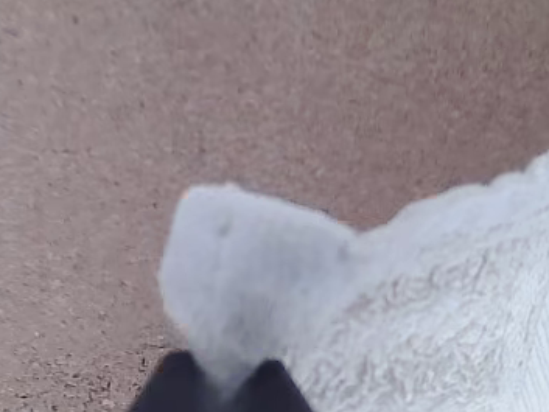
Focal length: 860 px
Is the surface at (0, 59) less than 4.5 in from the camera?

nope

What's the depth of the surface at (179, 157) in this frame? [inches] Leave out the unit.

7.8

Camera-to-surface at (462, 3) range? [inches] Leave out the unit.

7.9

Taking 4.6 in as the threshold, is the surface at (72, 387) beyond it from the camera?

yep

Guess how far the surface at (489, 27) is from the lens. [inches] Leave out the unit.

8.0

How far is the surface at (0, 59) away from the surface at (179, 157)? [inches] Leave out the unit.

1.9

